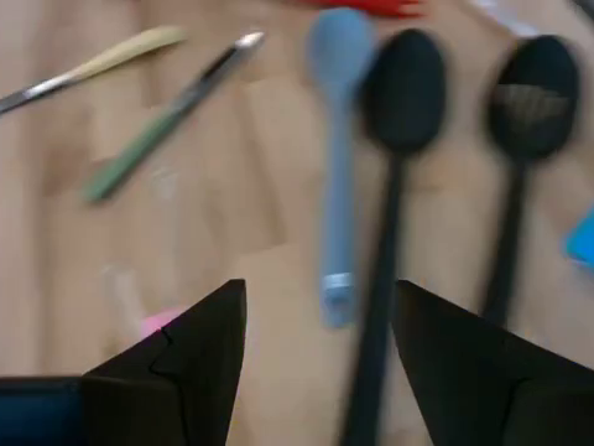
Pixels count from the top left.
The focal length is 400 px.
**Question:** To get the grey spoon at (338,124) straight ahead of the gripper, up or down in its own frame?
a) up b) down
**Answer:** a)

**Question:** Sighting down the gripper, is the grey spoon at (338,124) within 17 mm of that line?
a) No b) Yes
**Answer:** a)

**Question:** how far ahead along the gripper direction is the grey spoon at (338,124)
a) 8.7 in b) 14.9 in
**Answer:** a)

